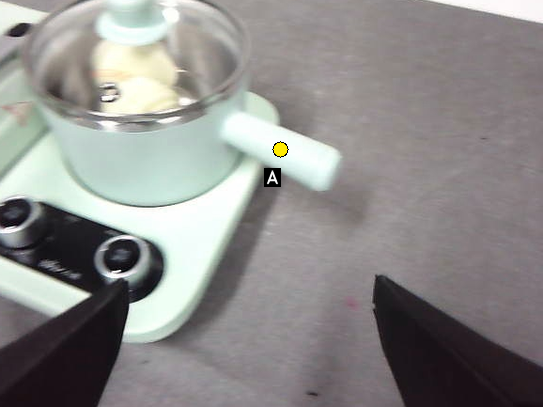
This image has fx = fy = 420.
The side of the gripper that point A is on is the right.
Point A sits 28.2 cm from the camera.
